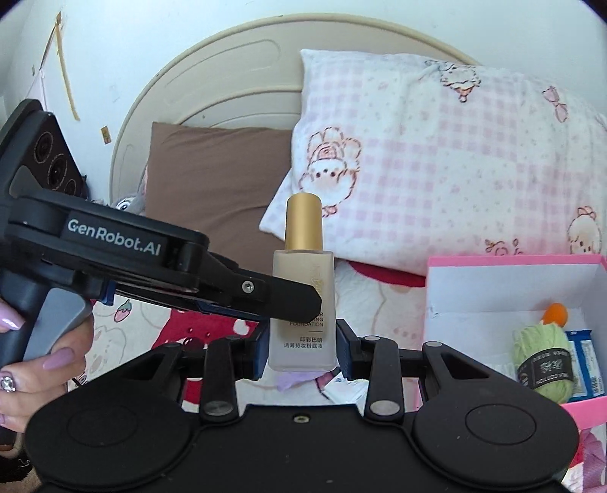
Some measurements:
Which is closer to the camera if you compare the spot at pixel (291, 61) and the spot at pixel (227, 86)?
spot at pixel (291, 61)
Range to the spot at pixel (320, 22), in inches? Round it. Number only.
17
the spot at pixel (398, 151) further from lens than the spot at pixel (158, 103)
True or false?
False.
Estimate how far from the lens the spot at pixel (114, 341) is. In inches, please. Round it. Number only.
21
